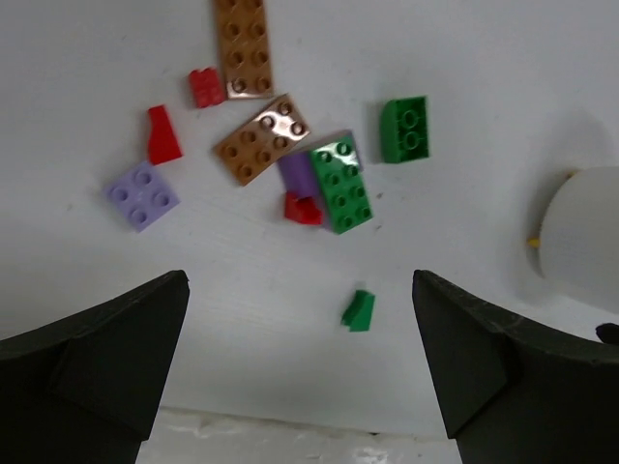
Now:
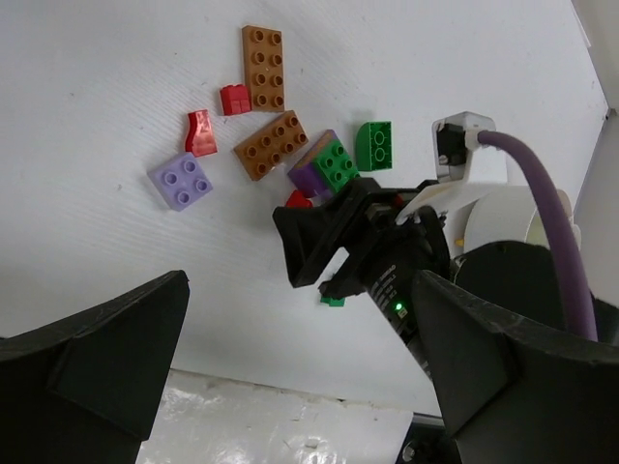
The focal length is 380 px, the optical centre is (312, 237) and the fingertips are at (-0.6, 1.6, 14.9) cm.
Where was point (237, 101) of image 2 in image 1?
[205, 91]
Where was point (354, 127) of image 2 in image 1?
[377, 107]
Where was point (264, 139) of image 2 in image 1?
[248, 134]
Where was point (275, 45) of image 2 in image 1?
[254, 11]
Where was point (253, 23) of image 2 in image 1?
out of view
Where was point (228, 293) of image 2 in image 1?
[219, 320]
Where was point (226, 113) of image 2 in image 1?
[198, 105]
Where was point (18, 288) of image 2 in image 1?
out of view
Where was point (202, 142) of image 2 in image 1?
[162, 146]
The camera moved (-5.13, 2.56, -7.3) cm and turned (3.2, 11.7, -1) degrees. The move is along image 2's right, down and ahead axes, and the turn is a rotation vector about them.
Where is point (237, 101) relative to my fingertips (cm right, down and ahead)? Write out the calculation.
In image 1: (205, 91)
Lens distortion: small
Without the rotation = (205, 91) rotated by (-3.2, -11.7, 1) degrees = (121, 101)
Shift in x = 121 - 237 = -116 px
Pixels from centre = 121 - 312 = -191 px
Depth = (focal length * move right - pixels from centre * move ahead) / shift = (380 * (-5.13) - (-191) * (-7.3)) / (-116) = (-1949.4 - 1394.3) / (-116) = -3343.7 / (-116) = 28.8 cm
Right of the camera = (x - centre x) * depth / focal length = (237 - 312) * 28.8 / 380 = -5.7 cm
Down from the camera = (y - centre y) * depth / focal length = (101 - 237) * 28.8 / 380 = -10.3 cm
From the fingertips = (right, down, depth) - fingertips = (-5.7, -10.3, 28.8) - (-0.6, 1.6, 14.9) = (-5.1, -11.9, 13.9) cm
Between the fingers? no
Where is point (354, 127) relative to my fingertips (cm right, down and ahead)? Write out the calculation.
In image 1: (377, 107)
Lens distortion: small
Without the rotation = (377, 107) rotated by (-3.2, -11.7, 1) degrees = (300, 132)
Shift in x = 300 - 354 = -54 px
Pixels from centre = 300 - 312 = -12 px
Depth = (focal length * move right - pixels from centre * move ahead) / shift = (380 * (-5.13) - (-12) * (-7.3)) / (-54) = (-1949.4 - 87.6) / (-54) = -2037 / (-54) = 37.7 cm
Right of the camera = (x - centre x) * depth / focal length = (354 - 312) * 37.7 / 380 = 4.2 cm
Down from the camera = (y - centre y) * depth / focal length = (127 - 237) * 37.7 / 380 = -10.9 cm
From the fingertips = (right, down, depth) - fingertips = (4.2, -10.9, 37.7) - (-0.6, 1.6, 14.9) = (4.8, -12.5, 22.8) cm
Between the fingers? no
